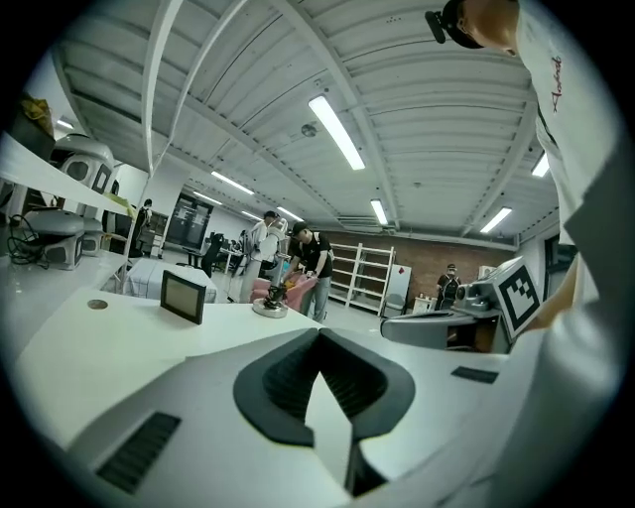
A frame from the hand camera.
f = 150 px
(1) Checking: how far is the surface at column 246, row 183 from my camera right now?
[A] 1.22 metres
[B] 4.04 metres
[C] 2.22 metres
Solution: [B] 4.04 metres
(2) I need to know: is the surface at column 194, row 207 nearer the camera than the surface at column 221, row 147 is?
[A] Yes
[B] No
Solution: [B] No
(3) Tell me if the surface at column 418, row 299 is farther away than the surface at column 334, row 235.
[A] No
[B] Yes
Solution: [A] No
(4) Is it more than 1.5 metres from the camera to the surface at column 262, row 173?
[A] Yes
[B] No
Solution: [A] Yes
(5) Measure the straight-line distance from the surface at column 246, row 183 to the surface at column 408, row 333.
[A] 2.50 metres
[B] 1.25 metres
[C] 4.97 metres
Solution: [C] 4.97 metres
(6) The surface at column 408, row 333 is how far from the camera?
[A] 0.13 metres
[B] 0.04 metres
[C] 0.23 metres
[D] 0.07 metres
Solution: [A] 0.13 metres
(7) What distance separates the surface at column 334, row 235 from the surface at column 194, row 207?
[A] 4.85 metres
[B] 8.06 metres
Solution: [A] 4.85 metres
